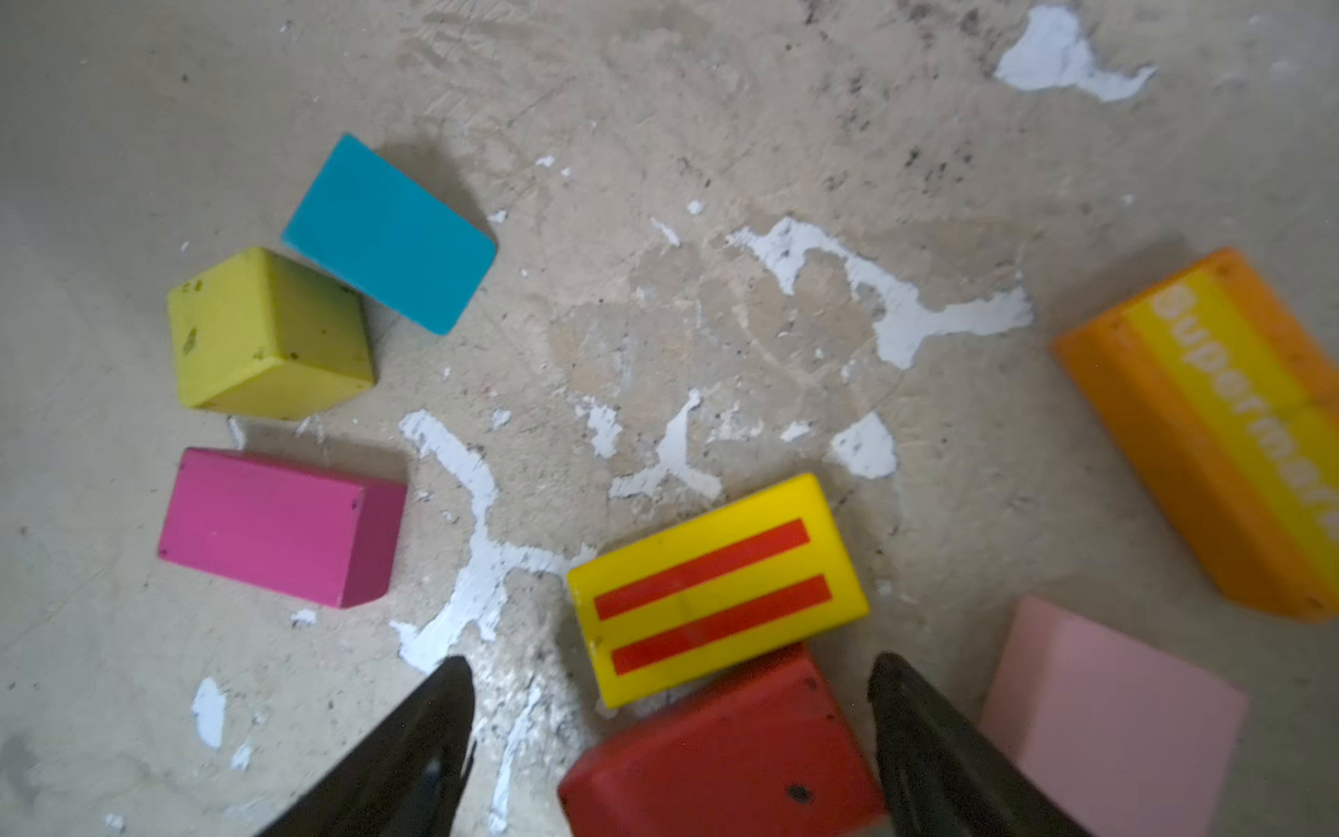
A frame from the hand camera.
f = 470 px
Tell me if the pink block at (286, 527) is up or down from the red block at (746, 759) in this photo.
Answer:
up
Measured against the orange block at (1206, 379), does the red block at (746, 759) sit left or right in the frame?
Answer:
left
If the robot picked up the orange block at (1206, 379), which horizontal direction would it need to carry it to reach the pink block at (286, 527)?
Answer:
left
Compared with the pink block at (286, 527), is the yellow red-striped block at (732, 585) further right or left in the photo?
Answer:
right
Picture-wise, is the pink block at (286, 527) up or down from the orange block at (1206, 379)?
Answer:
down
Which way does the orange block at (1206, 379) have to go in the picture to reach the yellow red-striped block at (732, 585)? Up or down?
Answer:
down
